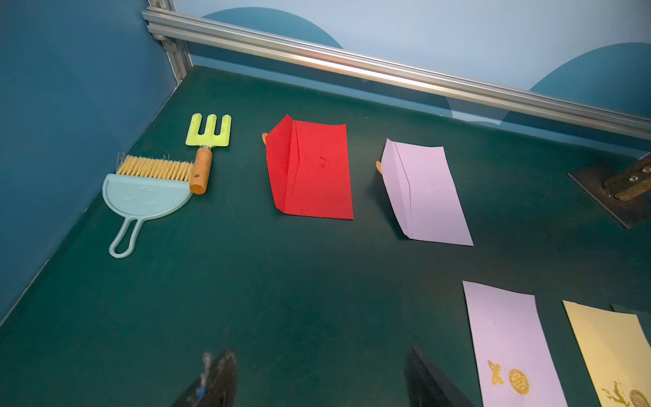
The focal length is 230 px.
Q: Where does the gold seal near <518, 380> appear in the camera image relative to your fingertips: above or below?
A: In the camera image, the gold seal near <518, 380> is below the fingertips.
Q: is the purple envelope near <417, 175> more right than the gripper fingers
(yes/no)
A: yes
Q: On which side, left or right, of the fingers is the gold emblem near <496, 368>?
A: Looks like right.
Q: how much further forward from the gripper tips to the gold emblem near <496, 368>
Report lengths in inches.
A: 4.4in.
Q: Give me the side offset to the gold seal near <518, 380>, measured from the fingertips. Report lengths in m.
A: Best guess: 0.242m to the right.
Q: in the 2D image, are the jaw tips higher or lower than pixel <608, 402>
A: In the 2D image, the jaw tips appear higher than pixel <608, 402>.
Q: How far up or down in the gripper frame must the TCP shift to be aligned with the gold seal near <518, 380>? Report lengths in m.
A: Shift 0.198m down.
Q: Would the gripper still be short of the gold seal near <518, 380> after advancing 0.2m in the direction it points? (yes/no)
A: no
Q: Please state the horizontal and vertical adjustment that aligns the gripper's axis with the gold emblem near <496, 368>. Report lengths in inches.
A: Move 8.5in to the right and 7.4in down.
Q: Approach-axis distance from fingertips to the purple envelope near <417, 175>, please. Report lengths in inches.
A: It's 13.7in.
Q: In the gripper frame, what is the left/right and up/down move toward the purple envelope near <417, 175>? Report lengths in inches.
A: Go 7.0in to the right and 1.2in down.
